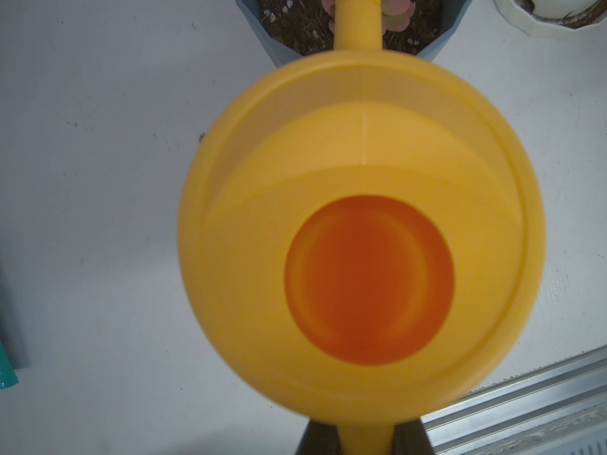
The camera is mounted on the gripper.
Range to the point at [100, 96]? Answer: Looks like 29.2 centimetres.
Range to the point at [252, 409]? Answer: Looks like 28.5 centimetres.
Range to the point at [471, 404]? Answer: Looks like 25.9 centimetres.
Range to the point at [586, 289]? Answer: Looks like 24.3 centimetres.
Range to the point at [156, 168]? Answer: Looks like 28.8 centimetres.
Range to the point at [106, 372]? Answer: Looks like 30.1 centimetres.
